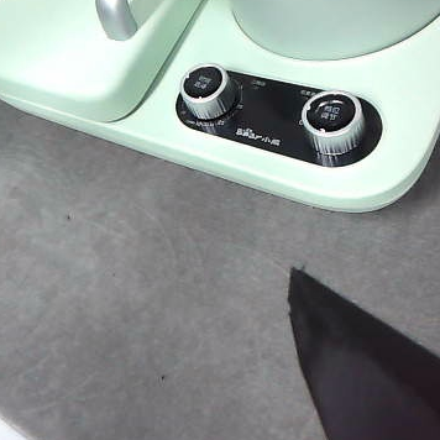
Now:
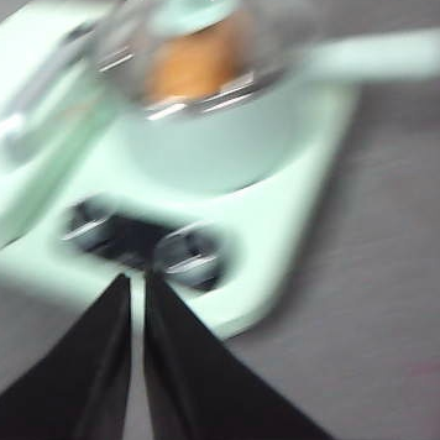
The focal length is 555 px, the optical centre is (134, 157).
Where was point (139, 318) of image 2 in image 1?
[263, 193]
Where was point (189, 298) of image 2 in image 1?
[324, 175]
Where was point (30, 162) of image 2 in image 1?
[139, 31]
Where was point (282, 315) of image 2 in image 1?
[425, 191]
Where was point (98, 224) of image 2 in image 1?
[217, 95]
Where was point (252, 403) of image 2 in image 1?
on the gripper
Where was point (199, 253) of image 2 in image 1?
[333, 125]
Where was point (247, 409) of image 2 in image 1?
on the gripper
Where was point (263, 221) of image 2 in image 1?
[411, 86]
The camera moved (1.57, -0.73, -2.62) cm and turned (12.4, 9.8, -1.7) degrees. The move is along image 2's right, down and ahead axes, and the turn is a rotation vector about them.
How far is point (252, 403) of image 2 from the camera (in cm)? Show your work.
In image 1: it moves with the camera, so can't triangulate
Depth ≈ 7.3 cm
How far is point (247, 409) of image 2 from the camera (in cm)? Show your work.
In image 1: it moves with the camera, so can't triangulate
Depth ≈ 7.2 cm
